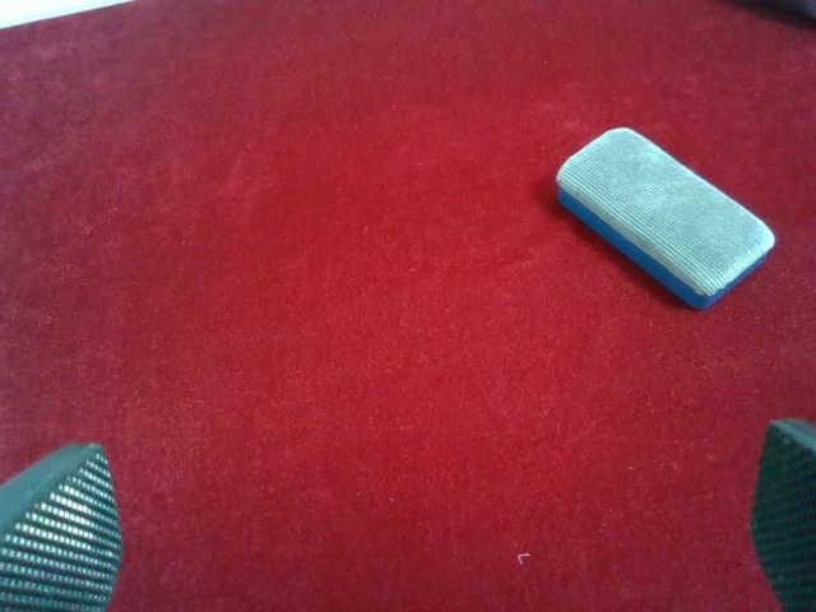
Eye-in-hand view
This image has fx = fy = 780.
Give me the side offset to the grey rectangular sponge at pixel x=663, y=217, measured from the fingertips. 13.1 cm to the right
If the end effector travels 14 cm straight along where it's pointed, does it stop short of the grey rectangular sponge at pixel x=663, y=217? Yes
